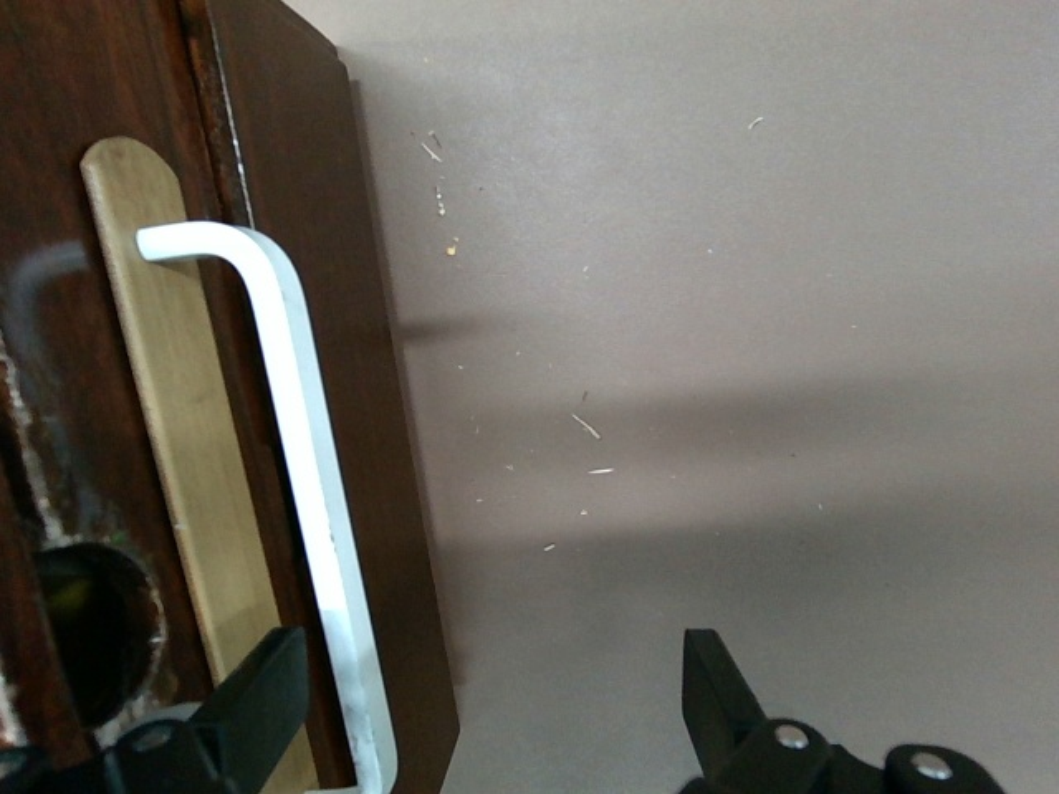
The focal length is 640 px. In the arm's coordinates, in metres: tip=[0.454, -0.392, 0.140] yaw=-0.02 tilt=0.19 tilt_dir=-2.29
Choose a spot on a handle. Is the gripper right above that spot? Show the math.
Handle: at (313, 498)
Spot straight below the gripper: (550, 462)
Error right in the image ≈ -0.043 m
Error up in the image ≈ 0.041 m (as if seen from straight overhead; perspective puts the point's pixel below the landing spot)
Image right, in the arm's axes = (cos(yaw), sin(yaw)) = (cos(-0.02), sin(-0.02)) = (1.000, -0.020)
Image up, in the arm's axes = (-sin(yaw), cos(yaw)) = (0.020, 1.000)
Move = error right · image right + error up · image up = -0.043 · (1.000, -0.020) + 0.041 · (0.020, 1.000) = (-0.042, 0.042) m
New position = tip + move = (0.454, -0.392) + (-0.042, 0.042) = (0.412, -0.350) m
Length of the move = √((-0.042)² + 0.042²) = 0.059 m
Lined up (within 0.02 m)? 0.059 ≥ 0.02, so no
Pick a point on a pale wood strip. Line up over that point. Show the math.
Pale wood strip: at (174, 462)
Spot straight below the gripper: (550, 462)
Error right in the image ≈ -0.071 m
Error up in the image ≈ 0.053 m
Image right, in the arm's axes = (cos(yaw), sin(yaw)) = (cos(-0.02), sin(-0.02)) = (1.000, -0.020)
Image up, in the arm's axes = (-sin(yaw), cos(yaw)) = (0.020, 1.000)
Move = error right · image right + error up · image up = -0.071 · (1.000, -0.020) + 0.053 · (0.020, 1.000) = (-0.070, 0.054) m
New position = tip + move = (0.454, -0.392) + (-0.070, 0.054) = (0.384, -0.338) m
Length of the move = √((-0.070)² + 0.054²) = 0.088 m
Lined up already (within 0.02 m)? 0.088 ≥ 0.02, so no
